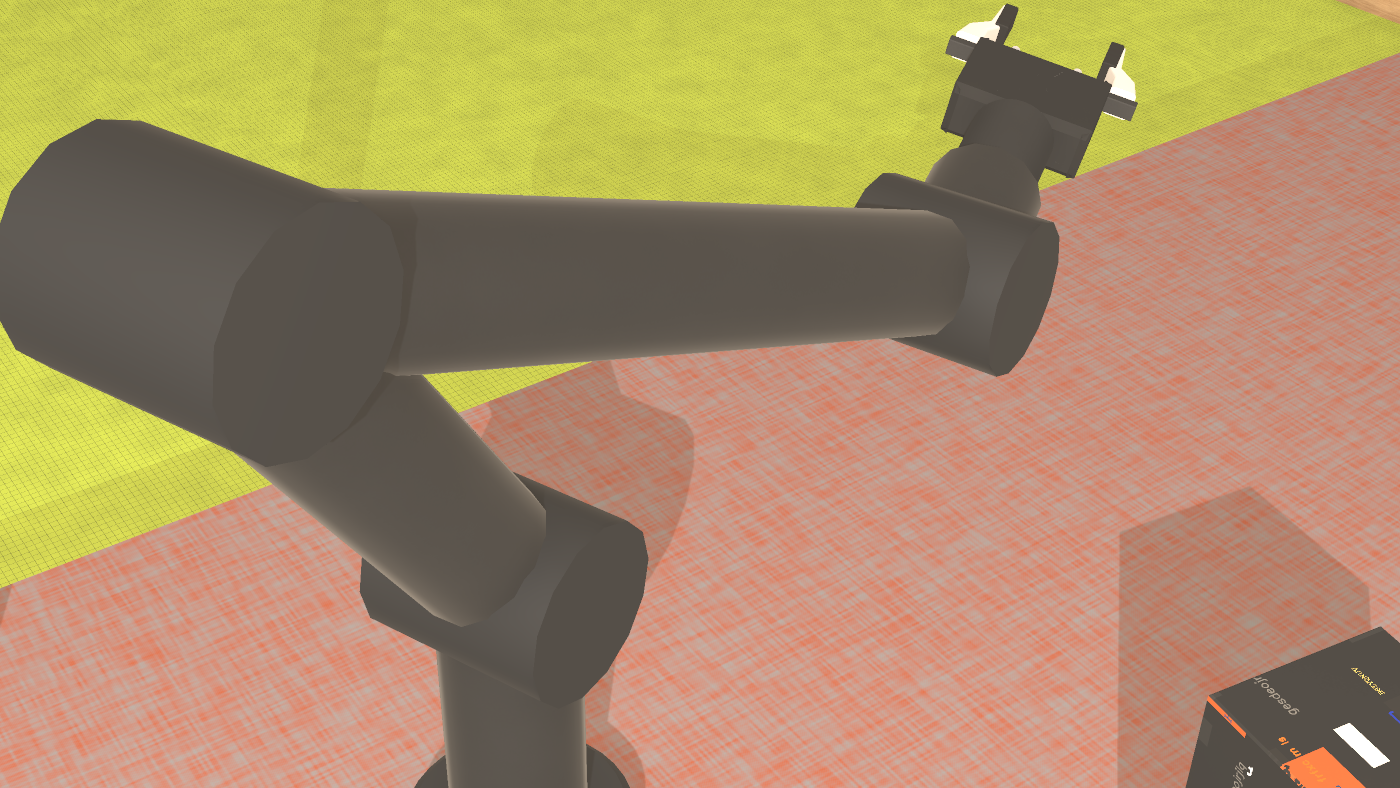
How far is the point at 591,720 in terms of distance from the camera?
0.859m

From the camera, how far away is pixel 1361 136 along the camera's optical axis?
52.07 inches

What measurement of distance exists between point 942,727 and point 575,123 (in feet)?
7.742

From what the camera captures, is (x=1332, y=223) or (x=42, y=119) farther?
(x=42, y=119)

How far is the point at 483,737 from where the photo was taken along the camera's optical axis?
2.326 feet

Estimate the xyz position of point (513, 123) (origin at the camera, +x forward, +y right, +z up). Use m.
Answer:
(3.116, -0.308, 0.447)

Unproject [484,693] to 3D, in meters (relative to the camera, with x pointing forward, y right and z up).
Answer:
(0.695, -0.079, -0.110)

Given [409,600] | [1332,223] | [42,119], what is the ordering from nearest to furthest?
[409,600]
[1332,223]
[42,119]

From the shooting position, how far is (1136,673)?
889 mm

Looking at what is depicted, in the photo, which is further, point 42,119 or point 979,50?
point 42,119

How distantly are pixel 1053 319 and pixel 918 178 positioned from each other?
1.889 meters

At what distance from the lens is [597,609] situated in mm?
680

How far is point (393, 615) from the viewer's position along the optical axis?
68.5cm

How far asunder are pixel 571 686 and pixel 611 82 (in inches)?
103.89

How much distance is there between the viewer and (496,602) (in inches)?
25.58

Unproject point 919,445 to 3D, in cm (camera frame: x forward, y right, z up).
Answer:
(102.8, 12.0, -2.8)

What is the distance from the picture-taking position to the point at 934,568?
94.7cm

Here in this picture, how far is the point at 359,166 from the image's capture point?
9.816ft

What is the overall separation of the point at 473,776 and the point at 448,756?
0.062ft

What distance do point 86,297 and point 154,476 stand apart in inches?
77.14

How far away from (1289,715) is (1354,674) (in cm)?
3.1

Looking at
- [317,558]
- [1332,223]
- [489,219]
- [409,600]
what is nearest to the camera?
[489,219]
